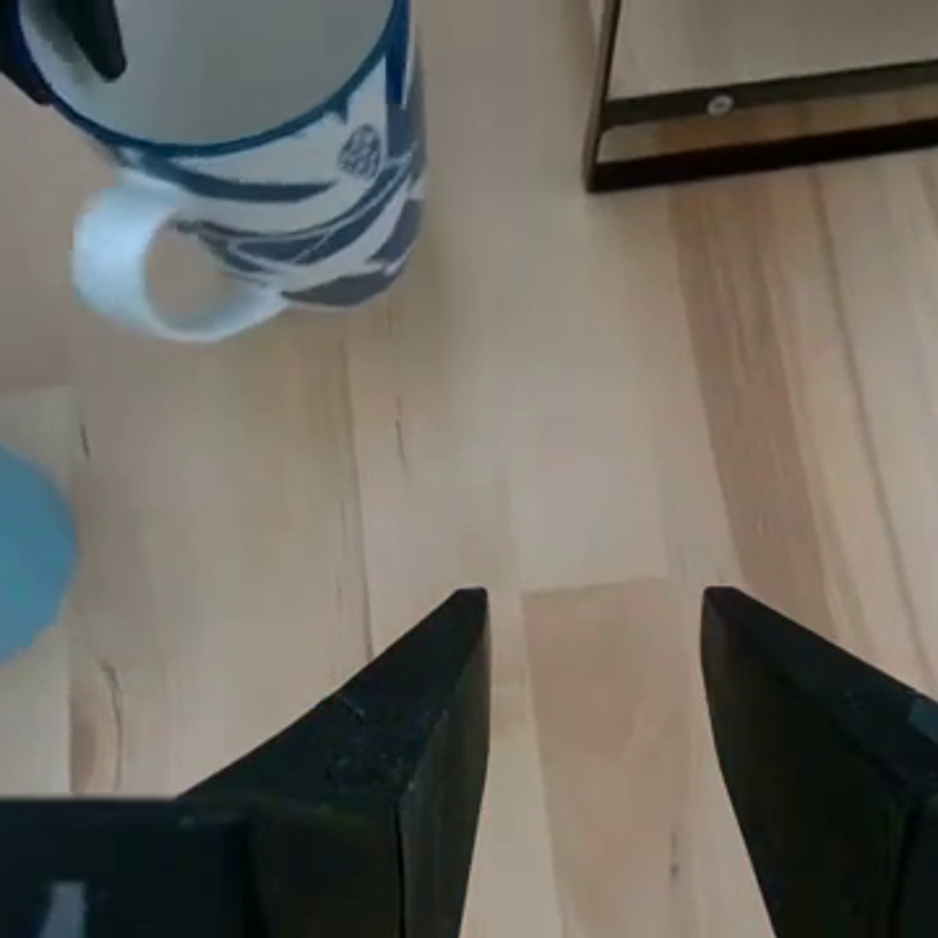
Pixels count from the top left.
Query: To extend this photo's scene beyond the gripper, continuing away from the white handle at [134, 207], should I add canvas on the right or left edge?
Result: right
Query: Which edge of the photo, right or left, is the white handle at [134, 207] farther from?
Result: right
